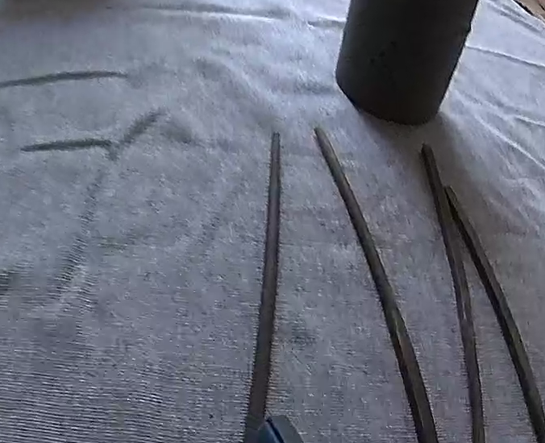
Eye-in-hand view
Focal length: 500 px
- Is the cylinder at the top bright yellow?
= No, it's dark grey or black.
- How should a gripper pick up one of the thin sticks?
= Pinch it gently across its narrow width.
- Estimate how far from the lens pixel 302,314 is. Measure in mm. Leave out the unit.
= 202
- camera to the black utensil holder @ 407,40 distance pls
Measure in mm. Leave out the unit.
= 270
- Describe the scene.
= Several thin, dark sticks lie spread out on a wrinkled greyish cloth. A dark cylindrical object stands near the top, and a small bluish tip shows at the bottom edge.
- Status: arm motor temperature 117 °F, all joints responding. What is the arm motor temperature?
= The arm motor temperature is 117 °F.
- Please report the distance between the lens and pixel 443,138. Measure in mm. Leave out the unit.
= 314
